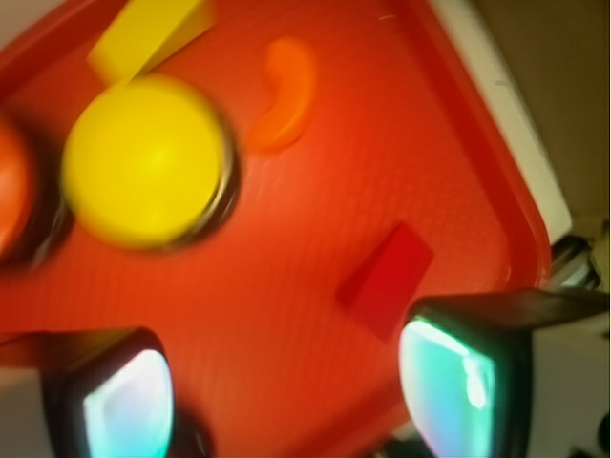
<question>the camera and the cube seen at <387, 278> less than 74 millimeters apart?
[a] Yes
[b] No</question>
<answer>b</answer>
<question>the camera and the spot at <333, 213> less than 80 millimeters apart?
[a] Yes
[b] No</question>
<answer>b</answer>
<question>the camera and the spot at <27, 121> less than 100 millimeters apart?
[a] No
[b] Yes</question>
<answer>a</answer>
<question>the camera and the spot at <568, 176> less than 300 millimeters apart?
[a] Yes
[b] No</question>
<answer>a</answer>
